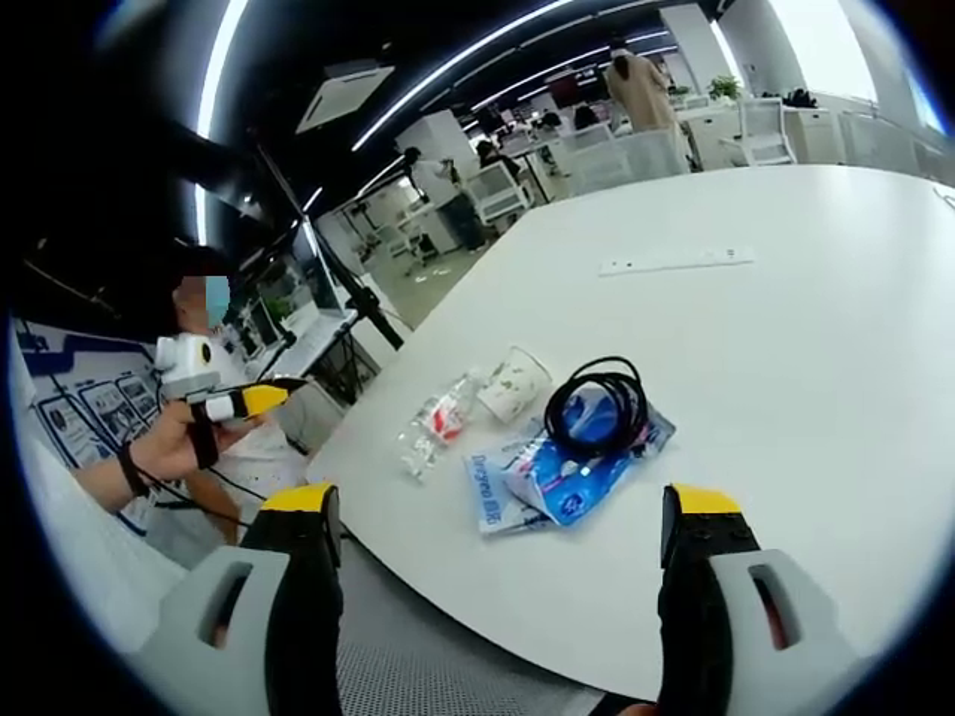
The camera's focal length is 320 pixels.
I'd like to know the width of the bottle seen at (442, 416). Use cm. 5.8 centimeters
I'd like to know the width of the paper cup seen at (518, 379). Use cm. 5.8 centimeters
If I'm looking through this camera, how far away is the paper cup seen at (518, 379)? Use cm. 37.2 centimeters
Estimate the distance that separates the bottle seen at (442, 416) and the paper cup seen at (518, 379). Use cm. 11.4 centimeters
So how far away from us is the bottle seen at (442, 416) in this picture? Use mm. 402 millimeters
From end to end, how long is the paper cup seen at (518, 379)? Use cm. 8.2 centimeters
